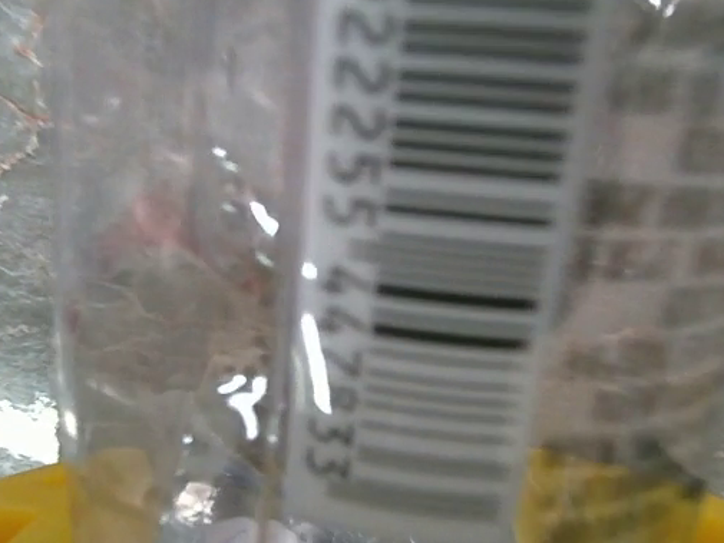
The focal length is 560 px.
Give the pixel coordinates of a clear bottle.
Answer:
(339, 211)

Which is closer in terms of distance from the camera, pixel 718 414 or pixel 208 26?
pixel 208 26

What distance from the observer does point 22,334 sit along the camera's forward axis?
82mm

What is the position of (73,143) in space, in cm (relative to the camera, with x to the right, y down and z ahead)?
(-4.1, -1.8, 7.6)

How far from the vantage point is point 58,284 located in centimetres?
8.1

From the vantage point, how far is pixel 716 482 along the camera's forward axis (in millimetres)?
98

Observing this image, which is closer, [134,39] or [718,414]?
[134,39]

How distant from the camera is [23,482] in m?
0.074

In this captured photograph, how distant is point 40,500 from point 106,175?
0.044 meters

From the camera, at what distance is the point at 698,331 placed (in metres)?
0.088

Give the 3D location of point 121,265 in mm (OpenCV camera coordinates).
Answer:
(-36, -1, 82)

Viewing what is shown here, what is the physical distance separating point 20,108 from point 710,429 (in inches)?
4.55

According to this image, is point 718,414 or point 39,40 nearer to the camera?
point 39,40

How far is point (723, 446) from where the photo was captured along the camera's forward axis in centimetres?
9.6

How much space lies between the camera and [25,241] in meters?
0.078

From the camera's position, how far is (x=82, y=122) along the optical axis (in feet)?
0.248

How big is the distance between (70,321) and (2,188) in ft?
0.071

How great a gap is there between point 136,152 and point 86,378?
37mm
